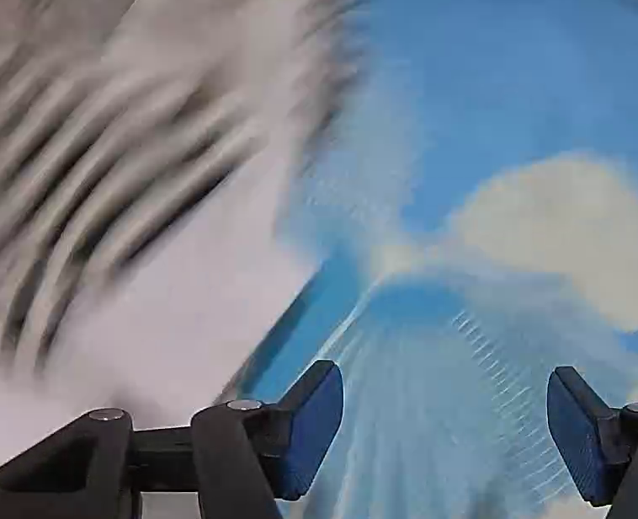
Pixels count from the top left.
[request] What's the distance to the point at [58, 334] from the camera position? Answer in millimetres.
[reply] 210mm
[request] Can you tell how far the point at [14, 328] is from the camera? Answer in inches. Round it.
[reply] 8in
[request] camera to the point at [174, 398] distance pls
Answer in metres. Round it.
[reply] 0.20m
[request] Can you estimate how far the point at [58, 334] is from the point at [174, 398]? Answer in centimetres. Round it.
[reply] 5cm
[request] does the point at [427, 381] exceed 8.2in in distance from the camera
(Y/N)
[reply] Y
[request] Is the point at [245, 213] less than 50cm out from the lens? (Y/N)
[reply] Y
